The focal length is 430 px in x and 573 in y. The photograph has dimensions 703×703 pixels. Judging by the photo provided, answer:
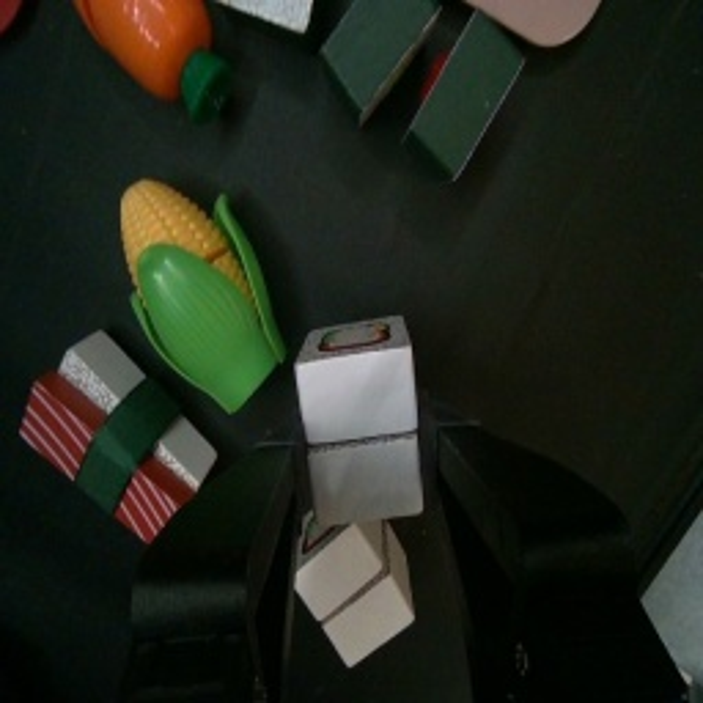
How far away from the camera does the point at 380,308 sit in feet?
0.584

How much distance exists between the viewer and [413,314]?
0.179 m

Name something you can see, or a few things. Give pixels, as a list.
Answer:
- green band [111,440]
- carrot [155,28]
